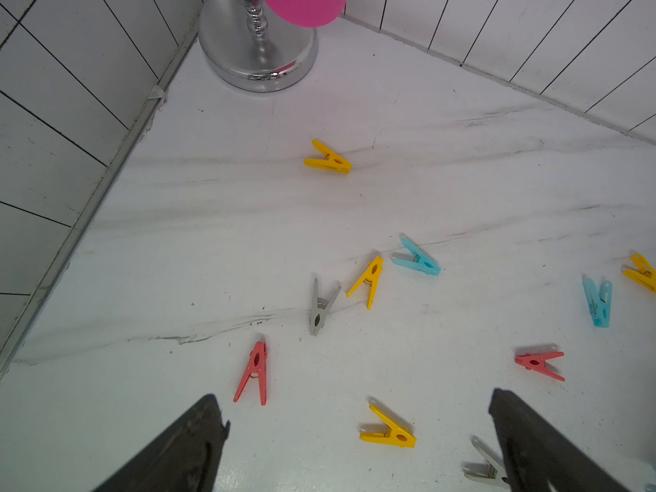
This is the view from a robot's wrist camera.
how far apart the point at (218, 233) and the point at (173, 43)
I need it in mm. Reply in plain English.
The distance separating the point at (218, 233) and the point at (173, 43) is roughly 281 millimeters.
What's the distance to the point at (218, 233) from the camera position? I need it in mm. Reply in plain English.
The camera sees the point at (218, 233) at a depth of 319 millimeters.
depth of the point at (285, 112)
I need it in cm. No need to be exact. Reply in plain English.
Relative to the camera, the point at (285, 112) sits at a depth of 36 centimeters.
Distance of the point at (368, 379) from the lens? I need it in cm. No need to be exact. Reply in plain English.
The point at (368, 379) lies at roughly 29 centimeters from the camera.
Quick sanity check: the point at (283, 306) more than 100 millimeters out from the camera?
yes
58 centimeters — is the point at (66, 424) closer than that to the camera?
yes
